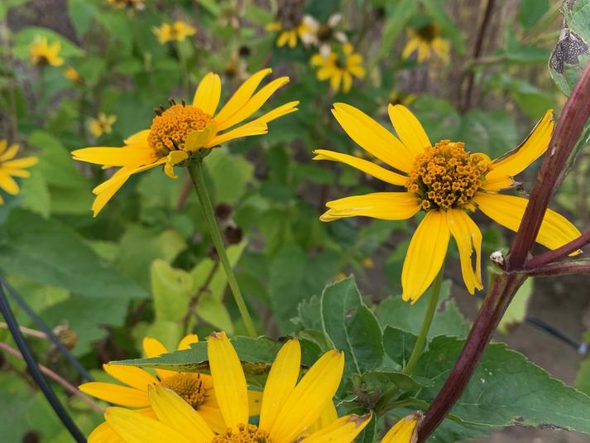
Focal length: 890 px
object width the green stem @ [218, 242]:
0.2 centimeters.
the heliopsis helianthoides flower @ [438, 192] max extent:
6.7 centimeters.
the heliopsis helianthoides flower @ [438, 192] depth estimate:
21.8 centimeters.
